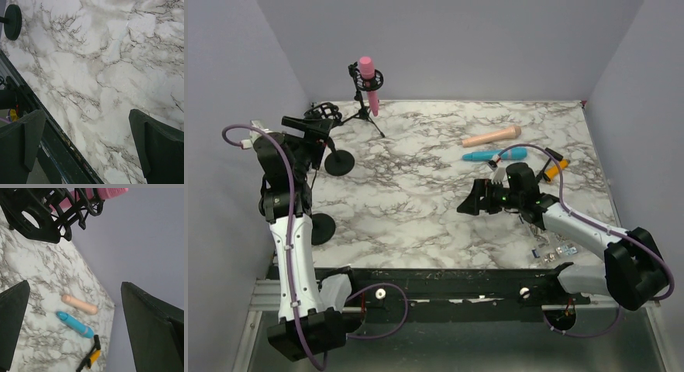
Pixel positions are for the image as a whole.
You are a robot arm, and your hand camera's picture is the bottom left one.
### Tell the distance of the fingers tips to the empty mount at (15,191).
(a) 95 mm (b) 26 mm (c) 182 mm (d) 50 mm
(a) 95 mm

